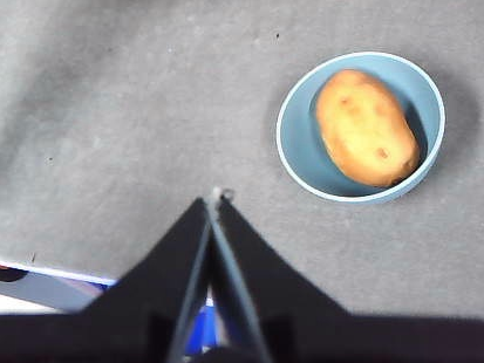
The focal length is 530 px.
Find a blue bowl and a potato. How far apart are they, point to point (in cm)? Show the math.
Blue bowl: pixel (304, 156), depth ≈ 41.8 cm
Potato: pixel (366, 134), depth ≈ 37.6 cm
Gap in the image plane ≈ 4.2 cm
Depth gap = 41.8 − 37.6 = 4.2 cm
Total distance = √(gap in the image plane² + depth gap²) = √(4.2² + 4.2²) = 5.9 cm
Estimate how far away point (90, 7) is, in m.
0.686
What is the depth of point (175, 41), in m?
0.589
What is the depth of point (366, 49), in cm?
47.5
